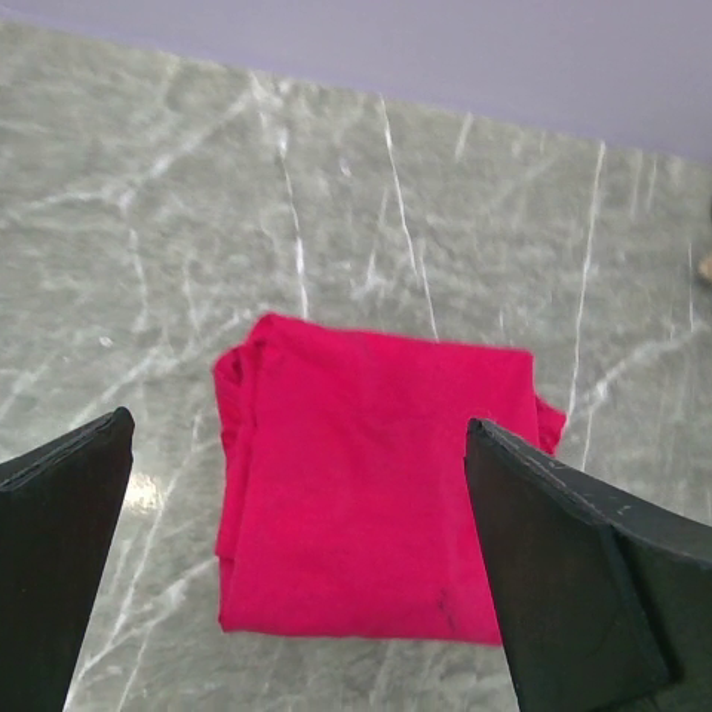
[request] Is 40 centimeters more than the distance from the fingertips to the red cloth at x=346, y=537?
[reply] Yes
